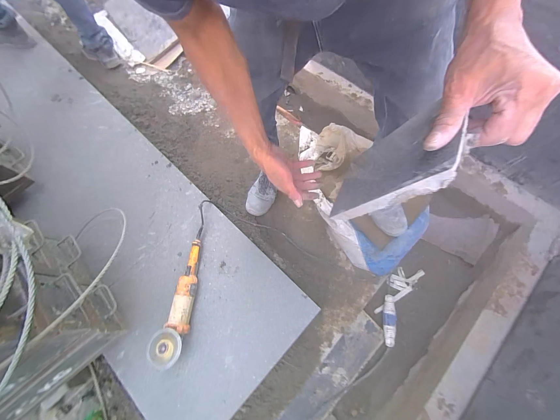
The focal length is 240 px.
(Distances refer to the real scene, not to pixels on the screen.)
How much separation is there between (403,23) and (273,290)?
79.2cm

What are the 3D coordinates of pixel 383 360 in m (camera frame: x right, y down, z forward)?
(0.440, 0.640, 1.031)

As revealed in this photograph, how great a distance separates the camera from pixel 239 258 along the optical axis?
921 mm

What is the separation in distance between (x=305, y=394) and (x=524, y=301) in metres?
0.89

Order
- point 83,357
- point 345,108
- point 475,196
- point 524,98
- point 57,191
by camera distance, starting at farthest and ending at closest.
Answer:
point 345,108 → point 475,196 → point 57,191 → point 83,357 → point 524,98

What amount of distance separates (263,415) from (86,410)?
1.937 feet

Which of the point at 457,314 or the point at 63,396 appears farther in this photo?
the point at 457,314

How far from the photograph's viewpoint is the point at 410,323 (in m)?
1.08

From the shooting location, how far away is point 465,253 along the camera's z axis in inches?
45.63

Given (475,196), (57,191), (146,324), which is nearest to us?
(146,324)

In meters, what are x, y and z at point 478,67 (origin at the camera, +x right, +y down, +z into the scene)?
(0.185, -0.132, 0.225)

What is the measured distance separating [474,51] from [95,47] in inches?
74.01

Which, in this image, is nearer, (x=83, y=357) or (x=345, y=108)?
(x=83, y=357)

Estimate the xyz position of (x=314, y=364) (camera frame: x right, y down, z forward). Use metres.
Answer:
(0.124, 0.551, 0.866)

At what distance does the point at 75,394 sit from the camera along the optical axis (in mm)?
779

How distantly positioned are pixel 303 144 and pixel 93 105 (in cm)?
112.5

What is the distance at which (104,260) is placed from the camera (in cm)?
89.4

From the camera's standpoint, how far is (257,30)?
0.49 metres

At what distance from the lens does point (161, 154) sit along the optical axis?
1.13 metres

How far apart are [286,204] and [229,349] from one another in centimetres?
60.7

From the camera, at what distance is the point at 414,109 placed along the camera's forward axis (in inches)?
18.14

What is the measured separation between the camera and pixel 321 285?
38.14 inches

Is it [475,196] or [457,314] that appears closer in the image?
[457,314]
